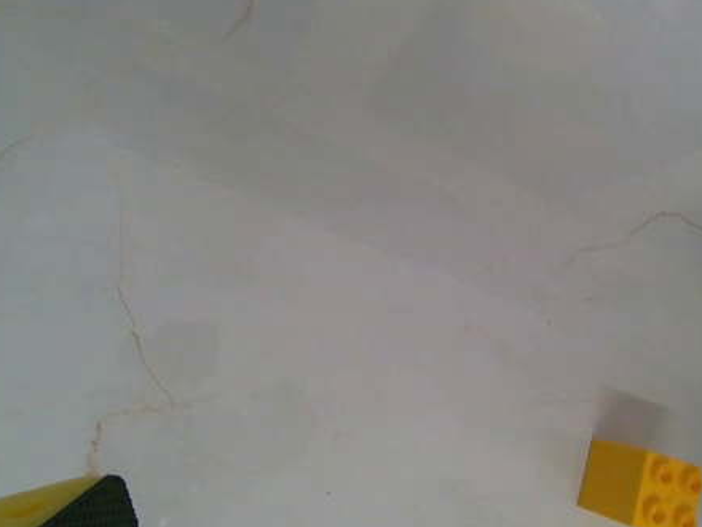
Compute the depth of the orange brick at column 640, row 487 in camera coordinates. Answer in centimetres. Digits only.
Answer:
24.1
Who is nearer to the camera, the spot at pixel column 96, row 26 or the spot at pixel column 634, row 285?
Answer:
spot at pixel column 96, row 26
Please tell me the depth of the spot at pixel column 168, row 238 as seen from the camera. Answer in centimetres. Digits only.
Answer:
24.4
Give me the depth of the spot at pixel column 238, row 130. Answer in centimetres. Digits only.
Answer:
25.6
Which of the spot at pixel column 55, row 253 and the spot at pixel column 511, row 27 is at the greater distance from the camera?
Answer:
spot at pixel column 511, row 27
Find the depth of the spot at pixel column 682, row 526. Answer in centimetres. Digits only.
Answer:
24.1
